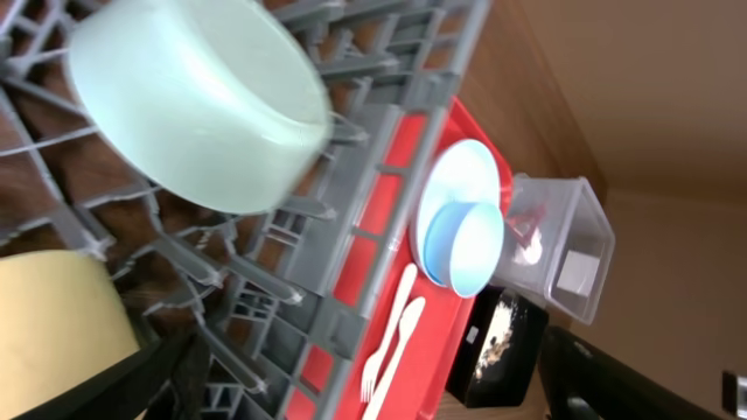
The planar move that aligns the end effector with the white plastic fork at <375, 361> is 0.0 inches to the right and 10.3 inches down.
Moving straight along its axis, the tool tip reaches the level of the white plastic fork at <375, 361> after 9.2 inches.
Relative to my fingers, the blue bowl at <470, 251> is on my right.
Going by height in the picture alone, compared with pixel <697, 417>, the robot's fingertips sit higher.
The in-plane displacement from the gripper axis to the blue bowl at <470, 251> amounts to 5.0 inches to the right and 7.6 inches down.
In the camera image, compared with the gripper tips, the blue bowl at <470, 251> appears higher.
